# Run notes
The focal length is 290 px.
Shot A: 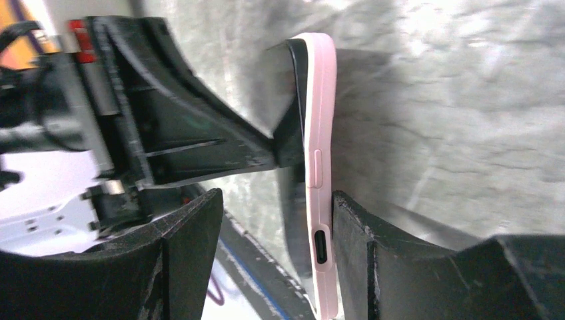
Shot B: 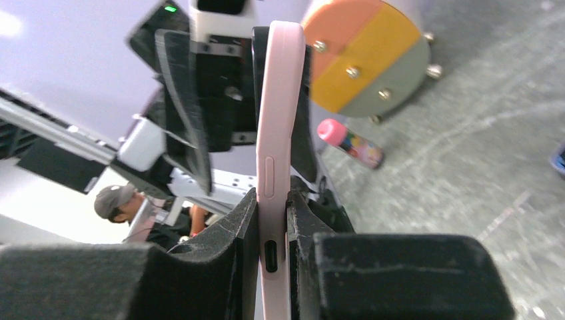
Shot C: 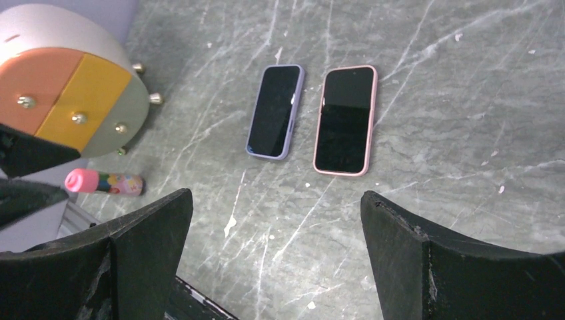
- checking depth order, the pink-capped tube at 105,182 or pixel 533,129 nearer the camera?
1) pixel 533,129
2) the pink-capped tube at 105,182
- 1
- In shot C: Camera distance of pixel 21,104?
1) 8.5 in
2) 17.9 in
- 2
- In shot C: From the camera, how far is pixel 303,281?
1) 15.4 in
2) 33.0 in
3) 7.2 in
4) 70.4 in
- 1
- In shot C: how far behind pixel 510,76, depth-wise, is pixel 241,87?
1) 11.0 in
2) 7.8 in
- 2
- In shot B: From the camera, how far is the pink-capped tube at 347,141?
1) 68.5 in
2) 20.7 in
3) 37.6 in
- 2
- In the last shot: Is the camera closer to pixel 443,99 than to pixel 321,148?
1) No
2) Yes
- 2
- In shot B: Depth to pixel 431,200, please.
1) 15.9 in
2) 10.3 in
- 1
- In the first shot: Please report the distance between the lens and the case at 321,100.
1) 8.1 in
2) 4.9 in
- 2
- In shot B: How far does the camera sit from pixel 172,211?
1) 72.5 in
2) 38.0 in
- 2
